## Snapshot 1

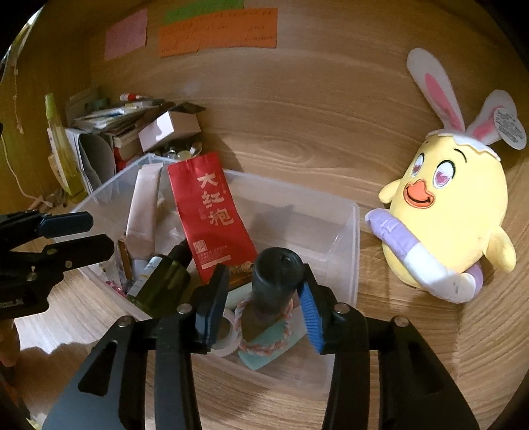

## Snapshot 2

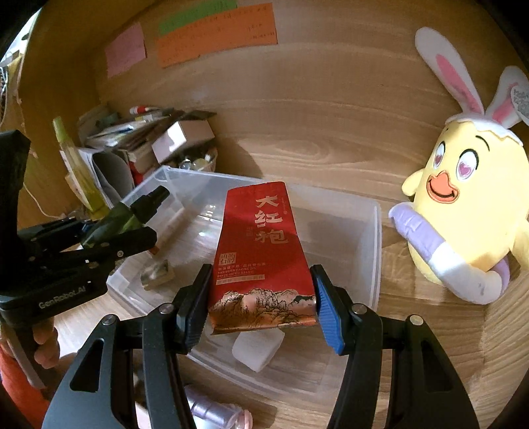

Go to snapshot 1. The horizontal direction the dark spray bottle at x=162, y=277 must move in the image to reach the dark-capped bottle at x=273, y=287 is right.
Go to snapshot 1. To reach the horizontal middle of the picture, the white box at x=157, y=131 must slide right.
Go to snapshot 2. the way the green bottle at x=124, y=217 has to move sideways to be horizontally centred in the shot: right.
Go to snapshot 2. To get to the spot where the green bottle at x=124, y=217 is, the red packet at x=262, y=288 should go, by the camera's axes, 11.2cm left, 3.5cm up and 4.2cm forward.
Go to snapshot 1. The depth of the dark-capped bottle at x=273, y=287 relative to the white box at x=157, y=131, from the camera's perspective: closer.
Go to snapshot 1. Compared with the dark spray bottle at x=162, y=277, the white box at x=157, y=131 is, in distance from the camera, farther.
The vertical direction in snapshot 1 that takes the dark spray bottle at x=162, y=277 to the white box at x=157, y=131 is up.
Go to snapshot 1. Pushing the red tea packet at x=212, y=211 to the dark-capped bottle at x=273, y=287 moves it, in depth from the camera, closer
